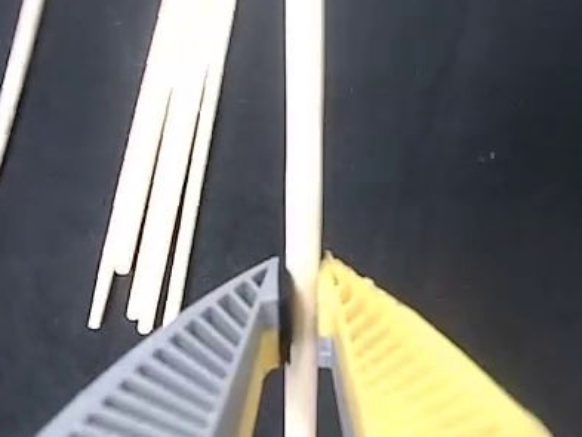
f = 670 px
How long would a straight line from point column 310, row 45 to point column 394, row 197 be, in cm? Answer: 13 cm
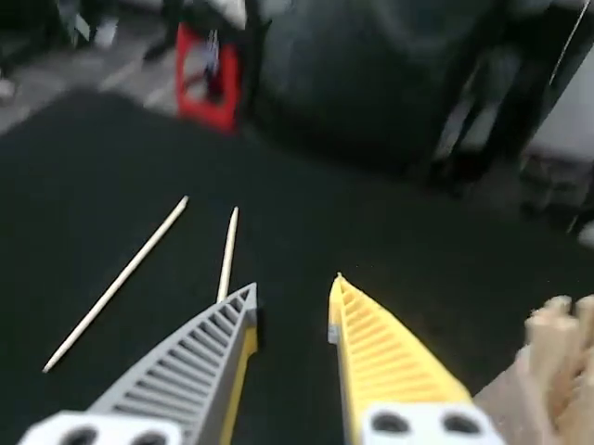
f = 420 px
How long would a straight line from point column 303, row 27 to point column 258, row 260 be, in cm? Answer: 50 cm
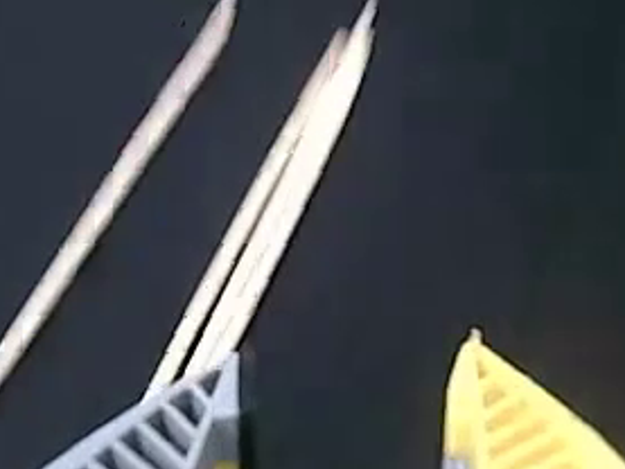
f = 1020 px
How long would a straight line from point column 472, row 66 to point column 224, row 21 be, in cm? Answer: 10 cm
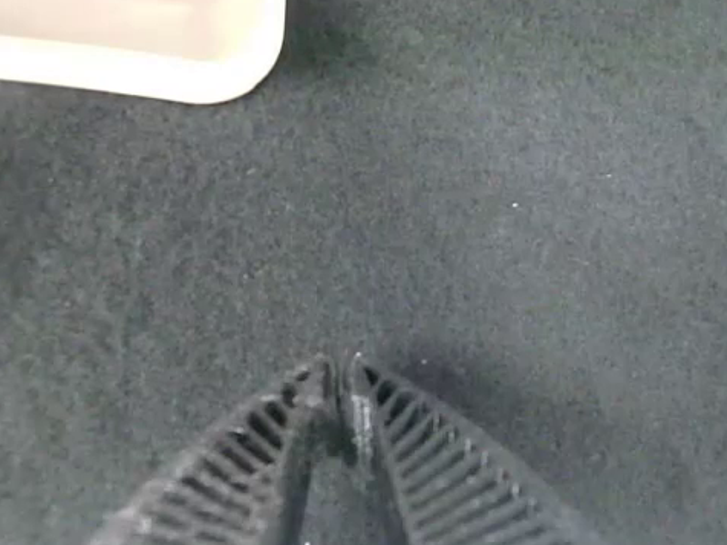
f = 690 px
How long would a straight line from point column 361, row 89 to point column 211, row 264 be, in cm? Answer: 5 cm
